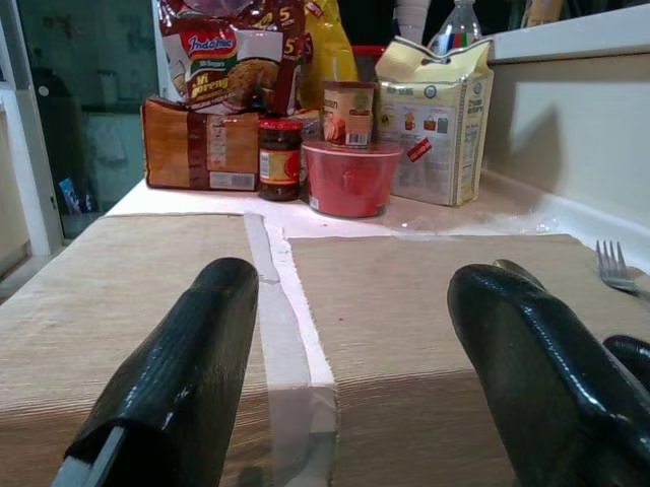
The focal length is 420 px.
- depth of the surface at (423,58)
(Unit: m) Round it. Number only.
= 0.60
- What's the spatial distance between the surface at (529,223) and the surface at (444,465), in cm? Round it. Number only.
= 36
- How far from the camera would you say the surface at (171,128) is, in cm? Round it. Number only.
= 58
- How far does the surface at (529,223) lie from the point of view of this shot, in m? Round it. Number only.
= 0.53
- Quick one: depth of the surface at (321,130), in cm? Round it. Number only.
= 60
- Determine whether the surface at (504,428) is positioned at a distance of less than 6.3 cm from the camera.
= No.
